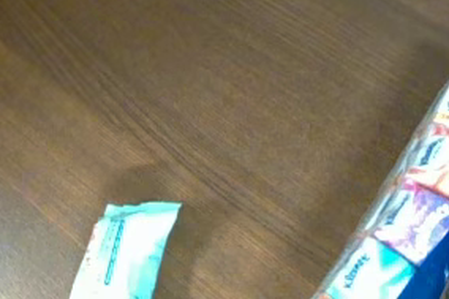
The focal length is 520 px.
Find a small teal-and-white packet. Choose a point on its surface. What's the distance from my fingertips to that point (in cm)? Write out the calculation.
Where the fingertips would meet: pixel (195, 286), depth ≈ 9.5 cm
Small teal-and-white packet: pixel (124, 279), depth ≈ 38.8 cm
Forward = object depth - fingertip depth = 38.8 - 9.5 = 29.3 cm
Right of the fingertips ≈ -5.7 cm
Down from the fingertips ≈ 9.9 cm
Total distance = √(forward² + right² + down²) = √(29.3² + (-5.7)² + 9.9²) = 31.4 cm
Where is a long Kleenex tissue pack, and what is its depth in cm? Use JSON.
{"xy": [413, 238], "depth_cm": 36.7}
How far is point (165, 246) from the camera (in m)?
0.438
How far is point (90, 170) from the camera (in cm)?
47.1
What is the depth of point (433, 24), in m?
0.505
